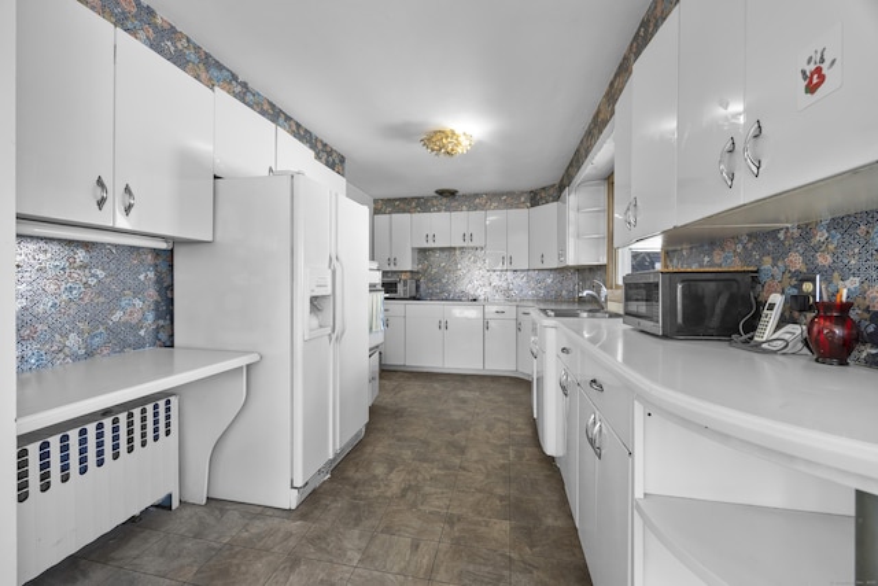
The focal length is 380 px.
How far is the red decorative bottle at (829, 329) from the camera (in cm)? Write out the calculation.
Edges: (832, 300), (832, 364)
True size: about 15.6 cm
Size in the image = 364 - 300 = 64 px
Depth = focal length * true size / size in the image = 380 * 15.6 / 64 = 92.6 cm
